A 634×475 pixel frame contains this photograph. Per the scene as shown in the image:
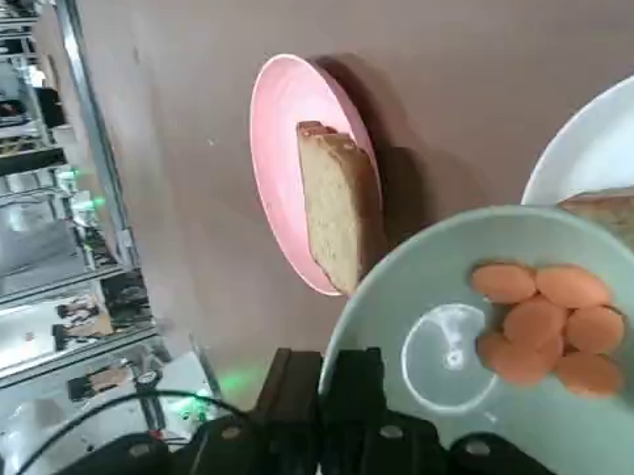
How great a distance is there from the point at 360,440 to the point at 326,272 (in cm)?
28.0

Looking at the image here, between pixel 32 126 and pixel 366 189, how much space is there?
492.4 centimetres

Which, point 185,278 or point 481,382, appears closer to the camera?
point 481,382

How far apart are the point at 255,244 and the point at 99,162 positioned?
1649 mm

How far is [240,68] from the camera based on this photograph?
539mm

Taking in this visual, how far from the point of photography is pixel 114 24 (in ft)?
3.491

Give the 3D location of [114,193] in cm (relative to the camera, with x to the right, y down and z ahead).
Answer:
(-81.6, -18.1, 212.7)

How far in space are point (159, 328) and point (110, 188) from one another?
0.671 metres

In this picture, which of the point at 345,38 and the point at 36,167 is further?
the point at 36,167

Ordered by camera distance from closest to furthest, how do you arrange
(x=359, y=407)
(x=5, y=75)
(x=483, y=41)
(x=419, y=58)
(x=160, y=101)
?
(x=359, y=407), (x=483, y=41), (x=419, y=58), (x=160, y=101), (x=5, y=75)

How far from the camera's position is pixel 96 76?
1.510 meters

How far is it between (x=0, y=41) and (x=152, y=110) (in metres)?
4.124

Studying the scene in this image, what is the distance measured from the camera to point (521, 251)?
158mm

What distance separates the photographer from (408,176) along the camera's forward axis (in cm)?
33.4

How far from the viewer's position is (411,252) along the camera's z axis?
14.3 cm

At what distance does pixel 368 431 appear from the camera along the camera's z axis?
0.106 m

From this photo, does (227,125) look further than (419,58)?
Yes

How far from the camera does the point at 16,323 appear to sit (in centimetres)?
480.0

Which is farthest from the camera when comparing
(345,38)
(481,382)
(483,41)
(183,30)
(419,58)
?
(183,30)

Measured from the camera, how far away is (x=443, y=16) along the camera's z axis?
0.268 m

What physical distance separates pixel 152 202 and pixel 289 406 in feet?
3.871

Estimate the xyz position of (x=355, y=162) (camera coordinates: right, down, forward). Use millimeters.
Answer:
(23, -46, 303)

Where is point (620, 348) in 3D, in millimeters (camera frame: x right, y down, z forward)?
(98, 36, 157)
